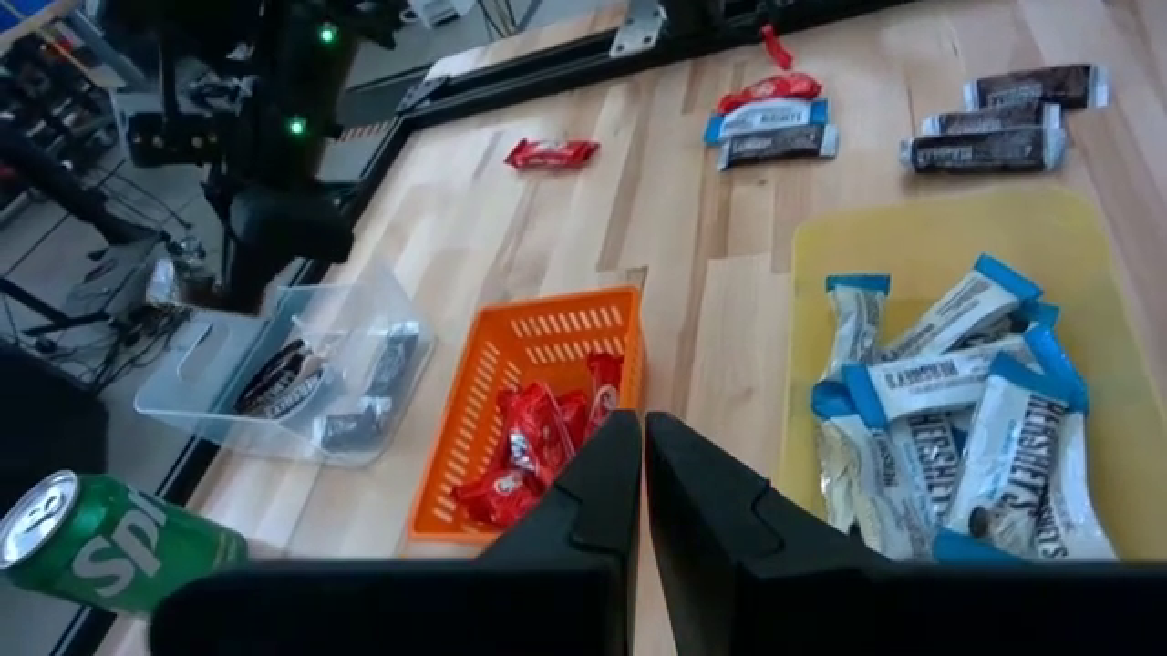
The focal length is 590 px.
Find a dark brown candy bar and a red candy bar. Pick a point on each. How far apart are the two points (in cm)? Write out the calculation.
Dark brown candy bar: at (805, 139), depth ≈ 43.9 cm
Red candy bar: at (537, 153), depth ≈ 56.8 cm
Gap across the image ≈ 21.3 cm
Depth gap = 56.8 - 43.9 = 12.9 cm
Total distance = sqrt(gap across the image^2 + depth gap^2) = sqrt(21.3^2 + 12.9^2) = 24.9 cm
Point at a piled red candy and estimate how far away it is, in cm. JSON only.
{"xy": [553, 421], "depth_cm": 33.5}
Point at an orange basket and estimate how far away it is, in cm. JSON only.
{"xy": [533, 339], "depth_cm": 38.9}
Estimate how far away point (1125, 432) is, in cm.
22.4
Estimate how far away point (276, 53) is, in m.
0.336
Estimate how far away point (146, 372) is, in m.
2.545
